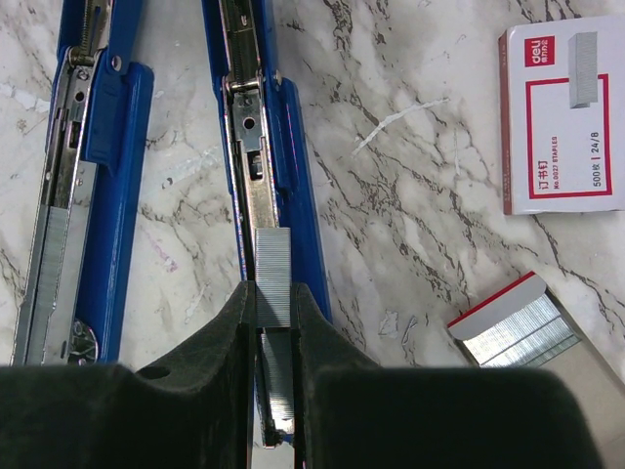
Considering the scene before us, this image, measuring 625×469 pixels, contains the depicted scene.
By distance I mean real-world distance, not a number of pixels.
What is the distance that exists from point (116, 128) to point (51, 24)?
0.070 meters

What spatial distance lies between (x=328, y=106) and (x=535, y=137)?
7.9 cm

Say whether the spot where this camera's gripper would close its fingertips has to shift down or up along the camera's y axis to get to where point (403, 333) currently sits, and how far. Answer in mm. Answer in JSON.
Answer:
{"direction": "down", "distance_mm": 21}

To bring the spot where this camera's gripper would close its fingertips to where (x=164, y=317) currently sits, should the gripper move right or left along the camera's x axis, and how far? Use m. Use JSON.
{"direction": "left", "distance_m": 0.056}

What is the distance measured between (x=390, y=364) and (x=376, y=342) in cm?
1.1

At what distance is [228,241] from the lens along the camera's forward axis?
18.6cm

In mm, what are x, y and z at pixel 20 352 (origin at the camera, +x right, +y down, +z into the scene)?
(-120, 48, 167)

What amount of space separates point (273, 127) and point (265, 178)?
0.064ft

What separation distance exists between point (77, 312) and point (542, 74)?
213 mm

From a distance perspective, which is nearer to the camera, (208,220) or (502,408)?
(502,408)

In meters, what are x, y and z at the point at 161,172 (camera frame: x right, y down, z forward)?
(-0.069, -0.028, 0.190)

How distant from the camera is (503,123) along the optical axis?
0.163 meters

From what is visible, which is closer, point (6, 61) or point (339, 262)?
point (339, 262)

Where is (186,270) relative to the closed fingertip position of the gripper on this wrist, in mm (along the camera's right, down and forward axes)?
(-45, -4, 41)

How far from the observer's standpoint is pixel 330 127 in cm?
17.8

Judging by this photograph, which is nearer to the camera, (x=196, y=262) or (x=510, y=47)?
(x=510, y=47)

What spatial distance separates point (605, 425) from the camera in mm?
163

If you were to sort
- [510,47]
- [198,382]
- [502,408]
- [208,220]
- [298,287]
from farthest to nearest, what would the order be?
[208,220], [510,47], [298,287], [198,382], [502,408]

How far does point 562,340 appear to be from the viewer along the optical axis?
0.161 m

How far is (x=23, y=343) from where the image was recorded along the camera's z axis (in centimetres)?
16.9

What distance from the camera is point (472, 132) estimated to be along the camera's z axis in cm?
16.9

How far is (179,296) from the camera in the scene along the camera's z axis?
0.191 meters

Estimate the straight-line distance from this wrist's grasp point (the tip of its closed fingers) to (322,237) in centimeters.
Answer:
4.0

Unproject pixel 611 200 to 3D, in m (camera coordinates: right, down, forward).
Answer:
(0.105, -0.012, 0.152)

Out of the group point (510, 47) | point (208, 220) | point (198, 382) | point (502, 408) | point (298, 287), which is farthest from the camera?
point (208, 220)

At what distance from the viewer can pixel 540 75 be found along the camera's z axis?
0.155 metres

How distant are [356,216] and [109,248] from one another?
11.0cm
